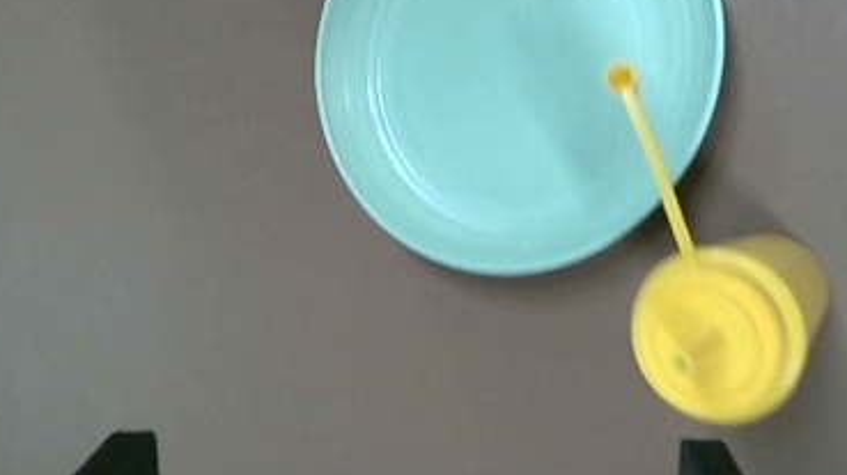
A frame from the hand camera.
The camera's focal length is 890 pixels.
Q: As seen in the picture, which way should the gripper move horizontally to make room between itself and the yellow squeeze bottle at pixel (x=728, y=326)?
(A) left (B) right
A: (A) left
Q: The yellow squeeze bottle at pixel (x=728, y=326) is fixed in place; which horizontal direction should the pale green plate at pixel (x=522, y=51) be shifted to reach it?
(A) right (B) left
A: (A) right
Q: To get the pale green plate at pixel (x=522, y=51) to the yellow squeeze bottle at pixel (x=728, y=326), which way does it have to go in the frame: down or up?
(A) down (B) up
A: (A) down
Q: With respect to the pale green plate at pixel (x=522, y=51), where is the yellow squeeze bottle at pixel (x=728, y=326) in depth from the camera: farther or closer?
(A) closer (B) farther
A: (A) closer
